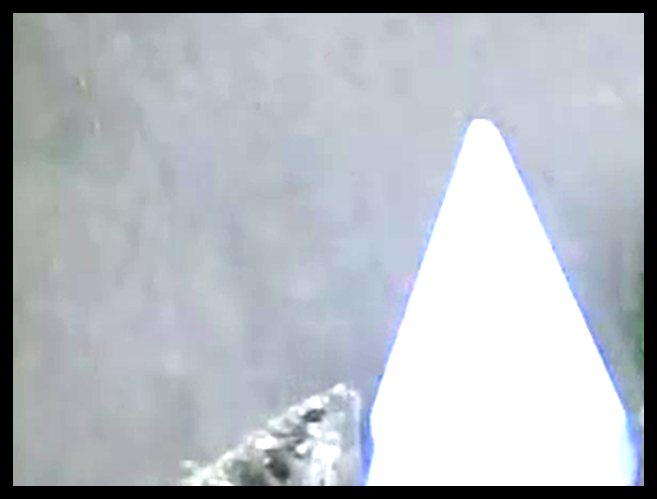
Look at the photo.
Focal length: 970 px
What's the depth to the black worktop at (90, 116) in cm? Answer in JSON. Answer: {"answer_cm": 16.8}
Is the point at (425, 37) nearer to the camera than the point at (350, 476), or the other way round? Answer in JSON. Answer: {"answer": "point at (350, 476)"}
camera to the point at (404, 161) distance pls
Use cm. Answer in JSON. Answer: {"answer_cm": 17.2}
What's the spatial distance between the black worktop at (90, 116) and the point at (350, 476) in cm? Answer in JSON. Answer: {"answer_cm": 8.1}
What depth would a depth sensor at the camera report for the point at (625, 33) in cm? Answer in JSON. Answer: {"answer_cm": 16.9}
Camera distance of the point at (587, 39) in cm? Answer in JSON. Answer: {"answer_cm": 16.9}
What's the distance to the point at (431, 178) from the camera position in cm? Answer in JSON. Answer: {"answer_cm": 17.3}
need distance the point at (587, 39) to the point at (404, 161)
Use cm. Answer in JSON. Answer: {"answer_cm": 3.9}
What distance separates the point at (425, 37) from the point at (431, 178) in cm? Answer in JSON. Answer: {"answer_cm": 2.4}
